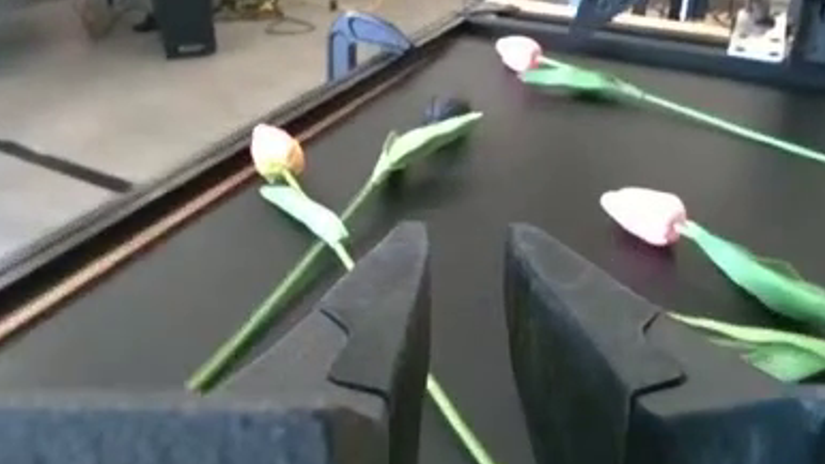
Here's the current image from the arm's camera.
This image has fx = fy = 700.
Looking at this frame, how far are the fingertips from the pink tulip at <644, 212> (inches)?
12.6
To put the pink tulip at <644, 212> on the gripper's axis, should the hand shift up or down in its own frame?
down
